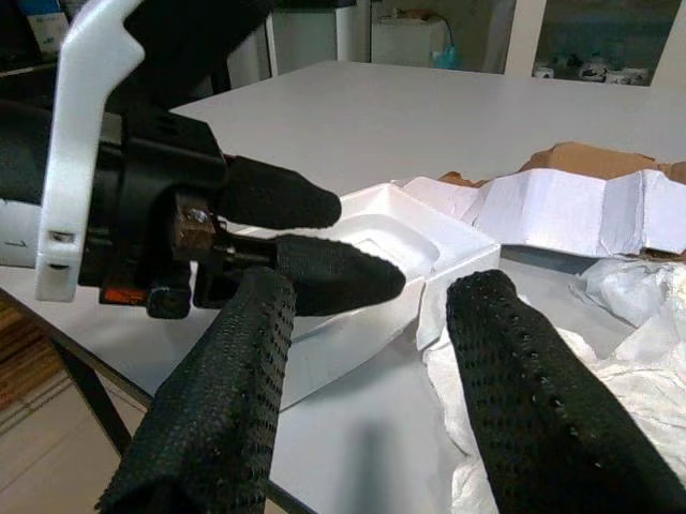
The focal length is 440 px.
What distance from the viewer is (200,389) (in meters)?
0.06

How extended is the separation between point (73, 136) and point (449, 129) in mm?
453

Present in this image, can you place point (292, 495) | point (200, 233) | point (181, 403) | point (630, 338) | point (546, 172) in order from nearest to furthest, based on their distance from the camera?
point (181, 403) < point (200, 233) < point (292, 495) < point (630, 338) < point (546, 172)

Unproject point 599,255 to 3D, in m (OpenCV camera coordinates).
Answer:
(0.147, 0.001, 0.245)

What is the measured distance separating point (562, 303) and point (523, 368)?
0.668ft

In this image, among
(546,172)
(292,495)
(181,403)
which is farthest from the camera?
(546,172)

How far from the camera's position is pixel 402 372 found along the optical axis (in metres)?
0.21

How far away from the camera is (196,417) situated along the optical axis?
0.193 ft

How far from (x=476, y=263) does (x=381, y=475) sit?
0.11m

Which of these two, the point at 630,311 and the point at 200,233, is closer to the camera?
the point at 200,233

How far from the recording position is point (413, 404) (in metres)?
0.20

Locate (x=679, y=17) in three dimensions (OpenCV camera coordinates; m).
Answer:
(0.654, -0.455, 0.837)

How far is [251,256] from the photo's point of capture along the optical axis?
0.13 m

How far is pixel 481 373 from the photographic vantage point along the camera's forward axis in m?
0.08

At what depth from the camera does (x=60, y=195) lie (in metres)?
0.11

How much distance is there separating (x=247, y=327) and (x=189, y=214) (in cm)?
5.8

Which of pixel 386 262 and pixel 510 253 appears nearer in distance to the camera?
pixel 386 262

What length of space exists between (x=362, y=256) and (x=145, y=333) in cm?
14.6

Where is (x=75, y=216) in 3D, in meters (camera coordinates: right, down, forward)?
(-0.068, -0.009, 0.111)

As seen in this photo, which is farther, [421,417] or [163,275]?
[421,417]

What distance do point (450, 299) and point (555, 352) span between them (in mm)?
38

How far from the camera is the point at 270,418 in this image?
0.08 m

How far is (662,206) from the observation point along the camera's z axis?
0.24m
